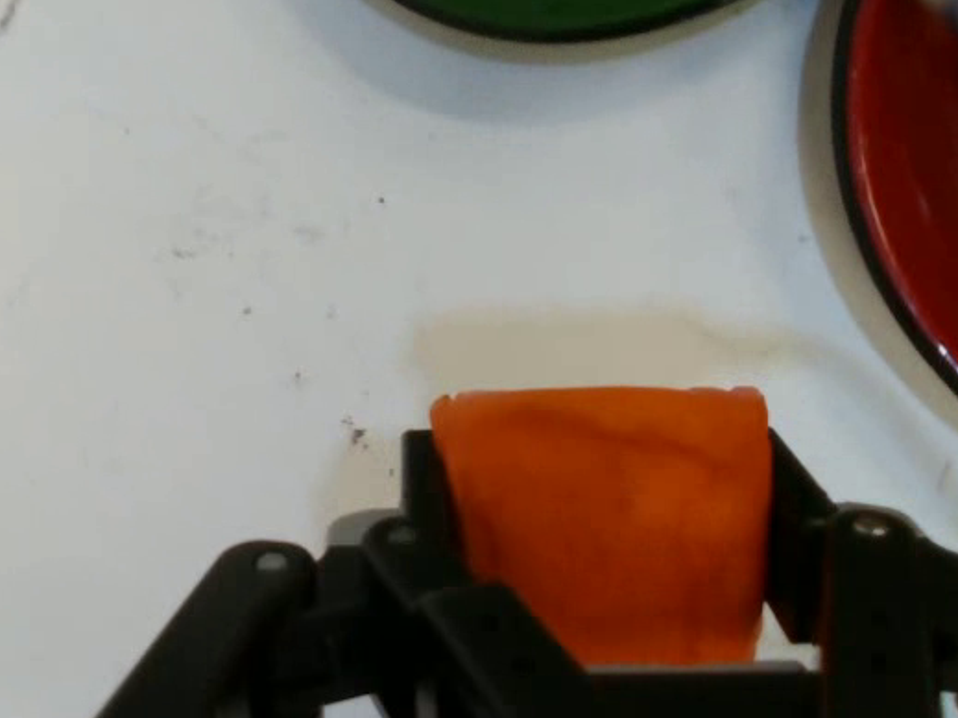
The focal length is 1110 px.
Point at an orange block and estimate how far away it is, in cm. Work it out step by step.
Position in the image: (615, 504)
Edges: (462, 529), (766, 524)
Size in pixels = sqrt((766 - 462)**2 + (529 - 524)**2) = 304 px
True size ~ 4.3 cm
Depth = focal length * true size / size in pixels = 1110 * 4.3 / 304 = 15.7 cm
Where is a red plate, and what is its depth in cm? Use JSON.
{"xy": [903, 65], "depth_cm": 32.3}
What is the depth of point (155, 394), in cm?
42.1
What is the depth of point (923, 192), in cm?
32.7
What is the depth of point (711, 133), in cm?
36.1
